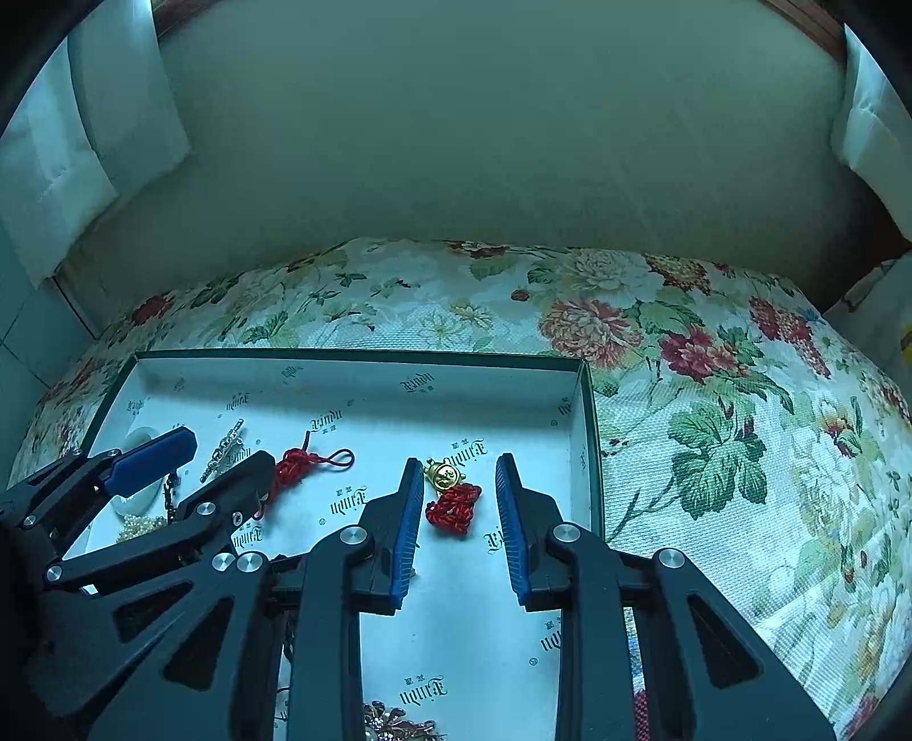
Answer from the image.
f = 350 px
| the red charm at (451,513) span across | 1.6 centimeters |
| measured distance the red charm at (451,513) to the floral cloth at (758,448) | 17.3 centimeters |
